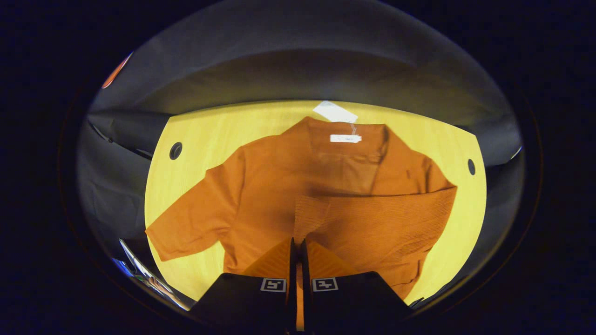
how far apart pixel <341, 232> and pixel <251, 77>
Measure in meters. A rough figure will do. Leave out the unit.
0.32
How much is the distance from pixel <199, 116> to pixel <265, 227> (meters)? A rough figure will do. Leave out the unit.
0.38
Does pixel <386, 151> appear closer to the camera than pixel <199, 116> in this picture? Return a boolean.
true
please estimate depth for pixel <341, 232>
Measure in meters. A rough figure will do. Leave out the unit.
0.20
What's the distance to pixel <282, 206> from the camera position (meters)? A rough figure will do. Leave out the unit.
0.24
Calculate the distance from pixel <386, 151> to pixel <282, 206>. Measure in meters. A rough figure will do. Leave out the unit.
0.22
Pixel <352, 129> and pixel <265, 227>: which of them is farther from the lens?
pixel <352, 129>
